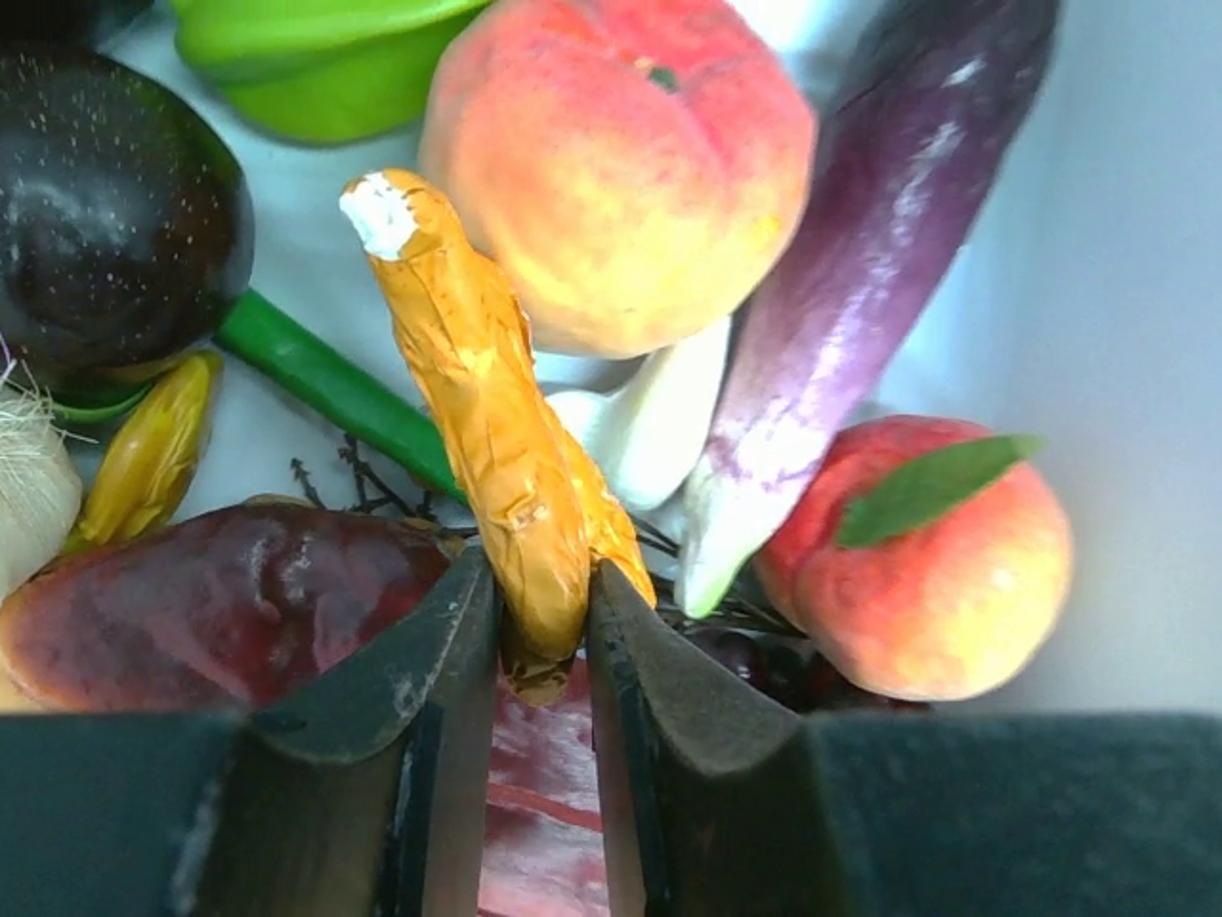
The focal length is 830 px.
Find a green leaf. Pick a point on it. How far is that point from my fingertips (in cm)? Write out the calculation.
Where the fingertips would meet: at (541, 570), depth ≈ 14.9 cm
Green leaf: at (940, 478), depth ≈ 18.2 cm
Ahead = object depth − fingertip depth = 18.2 − 14.9 = 3.3 cm
Right of the fingertips ≈ 8.8 cm
Down from the fingertips ≈ -1.6 cm
Distance = √(ahead² + right² + down²) = √(3.3² + 8.8² + (-1.6)²) = 9.5 cm
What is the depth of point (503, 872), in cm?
16.4
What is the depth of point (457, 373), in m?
0.116
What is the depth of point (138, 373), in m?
0.157
